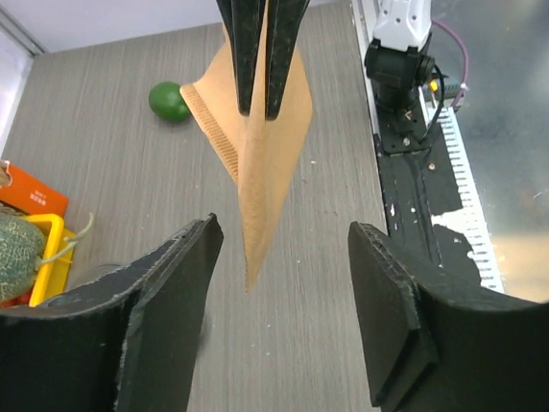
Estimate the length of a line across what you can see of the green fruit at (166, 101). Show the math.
True size ≈ 6.9 cm
Endpoints: (159, 84), (175, 121)
Size in the image = √((175 − 159)² + (121 − 84)²) = 40 px
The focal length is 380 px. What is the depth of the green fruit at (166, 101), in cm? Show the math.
Depth = focal length × true size / size in the image = 380 × 6.9 / 40 = 65.5 cm
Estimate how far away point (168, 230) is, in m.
0.59
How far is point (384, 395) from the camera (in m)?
0.10
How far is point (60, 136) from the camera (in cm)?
71.8
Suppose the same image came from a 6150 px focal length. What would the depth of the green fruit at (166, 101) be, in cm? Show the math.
Depth = focal length × true size / size in the image = 6150 × 6.9 / 40 = 1060.9 cm
